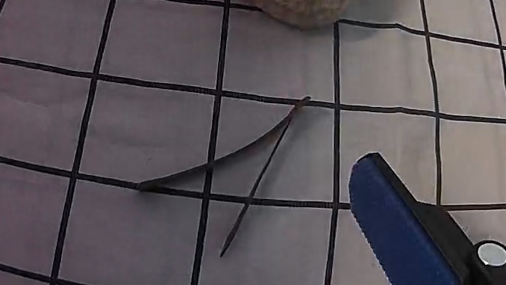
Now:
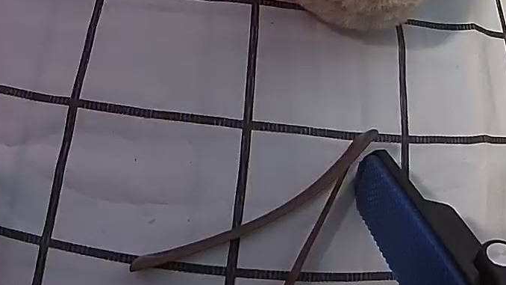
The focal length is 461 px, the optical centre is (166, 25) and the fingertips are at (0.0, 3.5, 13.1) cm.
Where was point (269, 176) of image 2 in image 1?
[232, 129]
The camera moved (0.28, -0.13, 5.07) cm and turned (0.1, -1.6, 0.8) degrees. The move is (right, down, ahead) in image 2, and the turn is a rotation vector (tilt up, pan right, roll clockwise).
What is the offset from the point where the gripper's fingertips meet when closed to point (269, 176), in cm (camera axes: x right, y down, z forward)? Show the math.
In image 1: (232, 129)
Lens distortion: too large to triangulate
Depth ≈ 11.1 cm
Right of the camera ≈ 2.6 cm
Down from the camera ≈ 3.9 cm
Offset = (right, down, depth) - fingertips = (2.6, 3.9, 11.1) - (0.0, 3.5, 13.1) = (2.6, 0.4, -2.0) cm
Between the fingers? maybe
